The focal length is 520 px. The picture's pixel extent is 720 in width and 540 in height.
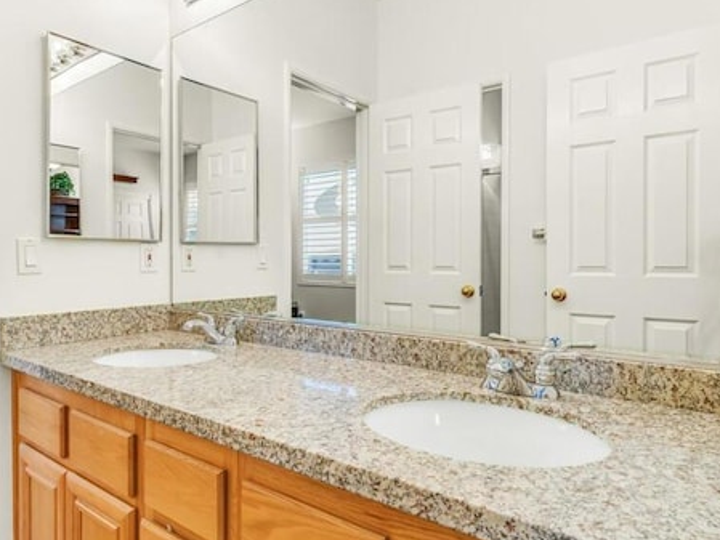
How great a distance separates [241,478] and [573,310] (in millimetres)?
802

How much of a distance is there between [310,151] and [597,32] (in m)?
0.88

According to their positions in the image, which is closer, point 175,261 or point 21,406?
point 21,406

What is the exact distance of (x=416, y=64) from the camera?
141cm

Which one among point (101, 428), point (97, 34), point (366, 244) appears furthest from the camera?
point (97, 34)

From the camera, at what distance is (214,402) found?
1068mm

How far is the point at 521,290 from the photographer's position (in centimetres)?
126

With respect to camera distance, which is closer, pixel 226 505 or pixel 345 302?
pixel 226 505

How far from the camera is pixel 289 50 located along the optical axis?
5.84 feet

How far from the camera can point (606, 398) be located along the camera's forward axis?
1113 mm

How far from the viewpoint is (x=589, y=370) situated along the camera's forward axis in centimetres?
114

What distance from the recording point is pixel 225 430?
3.04ft

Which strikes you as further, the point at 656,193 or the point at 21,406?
the point at 21,406

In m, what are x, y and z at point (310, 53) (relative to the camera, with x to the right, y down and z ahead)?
(-0.17, -0.72, 1.71)

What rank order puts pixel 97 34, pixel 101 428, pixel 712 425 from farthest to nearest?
1. pixel 97 34
2. pixel 101 428
3. pixel 712 425

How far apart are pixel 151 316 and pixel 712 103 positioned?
6.22 ft

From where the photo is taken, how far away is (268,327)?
178cm

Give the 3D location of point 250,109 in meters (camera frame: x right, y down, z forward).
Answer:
(-0.41, -0.60, 1.91)

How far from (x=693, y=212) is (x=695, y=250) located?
0.25 ft

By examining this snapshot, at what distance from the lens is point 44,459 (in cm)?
148

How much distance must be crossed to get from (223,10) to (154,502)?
66.7 inches

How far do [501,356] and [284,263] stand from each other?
2.88 ft

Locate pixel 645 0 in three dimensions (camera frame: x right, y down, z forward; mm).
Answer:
(592, -561, 1085)
